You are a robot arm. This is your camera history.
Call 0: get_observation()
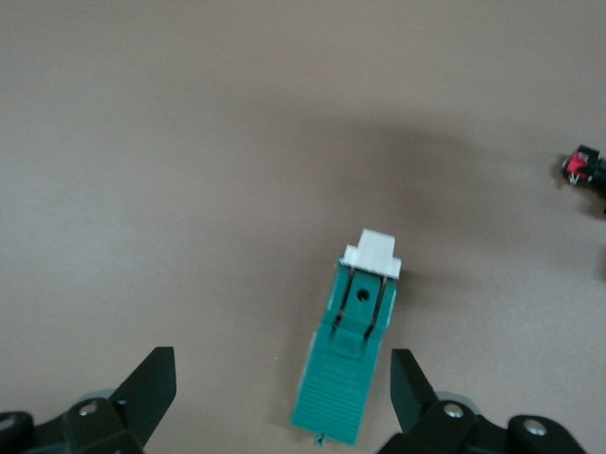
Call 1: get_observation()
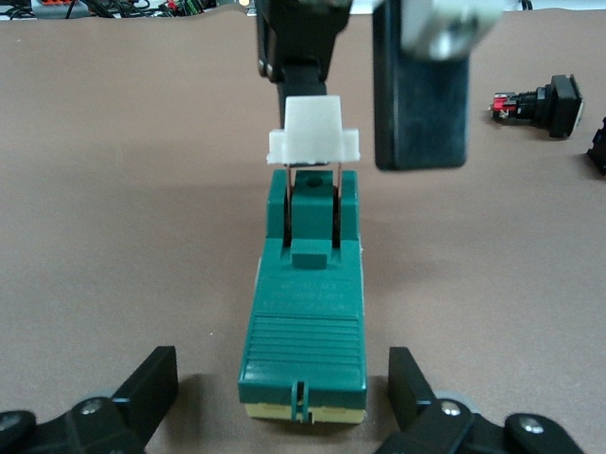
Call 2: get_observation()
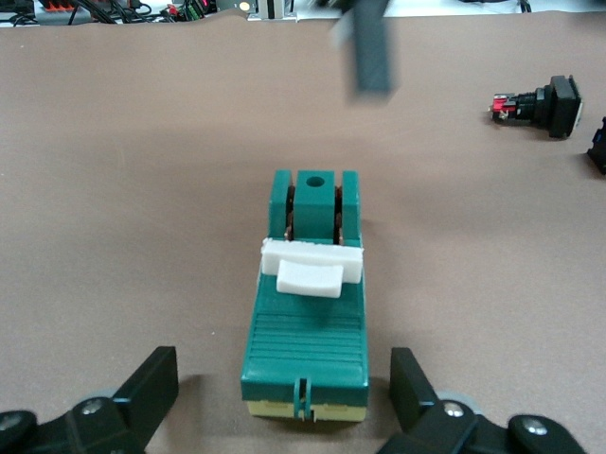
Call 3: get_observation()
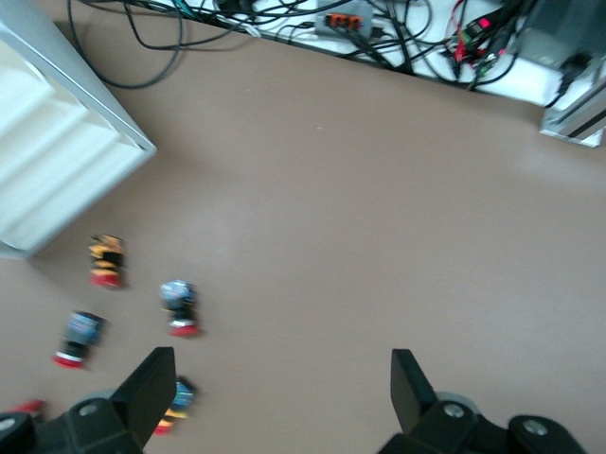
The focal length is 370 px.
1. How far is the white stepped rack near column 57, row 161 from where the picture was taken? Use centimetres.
50.5 cm
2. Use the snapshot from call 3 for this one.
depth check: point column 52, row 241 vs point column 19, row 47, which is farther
Point column 52, row 241
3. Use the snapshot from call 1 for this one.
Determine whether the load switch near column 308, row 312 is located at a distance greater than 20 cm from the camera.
Nope
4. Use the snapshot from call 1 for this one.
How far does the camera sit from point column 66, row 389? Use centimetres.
15.0 cm
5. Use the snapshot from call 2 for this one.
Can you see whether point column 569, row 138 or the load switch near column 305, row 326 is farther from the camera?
Point column 569, row 138
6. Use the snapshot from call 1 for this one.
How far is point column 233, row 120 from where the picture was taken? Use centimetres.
32.6 cm
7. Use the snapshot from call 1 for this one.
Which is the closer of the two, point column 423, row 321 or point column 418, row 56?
Point column 418, row 56
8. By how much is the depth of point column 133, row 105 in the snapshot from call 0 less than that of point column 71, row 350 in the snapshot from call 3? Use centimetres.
20.2 cm
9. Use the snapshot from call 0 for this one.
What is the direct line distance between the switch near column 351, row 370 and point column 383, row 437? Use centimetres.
6.1 cm
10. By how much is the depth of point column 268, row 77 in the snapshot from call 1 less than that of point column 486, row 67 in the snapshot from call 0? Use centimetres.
17.6 cm
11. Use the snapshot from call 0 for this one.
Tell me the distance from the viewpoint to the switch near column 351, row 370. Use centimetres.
23.8 cm
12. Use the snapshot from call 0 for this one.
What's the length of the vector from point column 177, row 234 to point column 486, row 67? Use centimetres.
33.5 cm
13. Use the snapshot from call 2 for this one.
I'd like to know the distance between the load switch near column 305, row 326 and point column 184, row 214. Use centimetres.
13.5 cm
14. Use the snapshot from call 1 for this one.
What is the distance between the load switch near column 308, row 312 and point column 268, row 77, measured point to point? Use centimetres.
12.1 cm
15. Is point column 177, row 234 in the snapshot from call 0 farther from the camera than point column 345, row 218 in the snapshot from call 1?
Yep
